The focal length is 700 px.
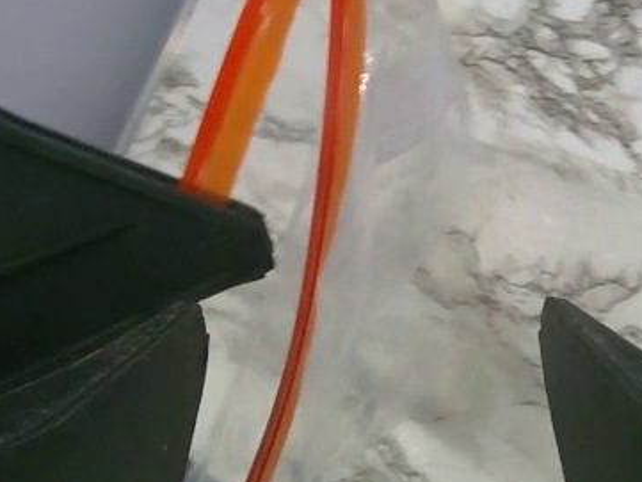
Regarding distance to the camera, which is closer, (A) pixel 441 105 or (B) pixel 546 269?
(B) pixel 546 269

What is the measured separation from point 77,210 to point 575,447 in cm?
11.4

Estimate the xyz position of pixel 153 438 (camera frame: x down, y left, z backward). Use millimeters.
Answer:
(33, 28, -121)

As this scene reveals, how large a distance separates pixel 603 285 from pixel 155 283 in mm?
260

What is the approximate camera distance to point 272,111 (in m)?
0.495

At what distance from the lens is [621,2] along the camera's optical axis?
37.2 cm

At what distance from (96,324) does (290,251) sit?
29.9 cm

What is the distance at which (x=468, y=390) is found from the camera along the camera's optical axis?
0.380 meters

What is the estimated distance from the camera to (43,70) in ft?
1.812

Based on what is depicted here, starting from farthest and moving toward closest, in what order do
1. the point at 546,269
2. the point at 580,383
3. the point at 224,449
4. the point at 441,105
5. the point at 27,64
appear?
the point at 27,64 > the point at 224,449 > the point at 441,105 > the point at 546,269 > the point at 580,383

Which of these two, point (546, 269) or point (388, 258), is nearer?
point (546, 269)

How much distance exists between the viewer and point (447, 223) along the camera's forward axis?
1.332ft

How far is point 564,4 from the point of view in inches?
15.37

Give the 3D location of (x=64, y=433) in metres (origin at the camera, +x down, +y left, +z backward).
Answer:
(0.024, 0.032, -0.092)

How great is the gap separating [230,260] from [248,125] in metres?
0.033

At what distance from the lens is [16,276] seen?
0.157 meters

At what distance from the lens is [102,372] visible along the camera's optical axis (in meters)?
0.109

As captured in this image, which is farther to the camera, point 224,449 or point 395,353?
point 224,449

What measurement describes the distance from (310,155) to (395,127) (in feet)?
0.224

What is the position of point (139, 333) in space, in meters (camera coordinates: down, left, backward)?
(0.016, 0.032, -0.129)

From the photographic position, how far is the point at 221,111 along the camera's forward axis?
0.166 metres

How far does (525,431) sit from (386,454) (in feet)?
0.273

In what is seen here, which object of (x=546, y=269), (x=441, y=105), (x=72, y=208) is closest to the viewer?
(x=72, y=208)
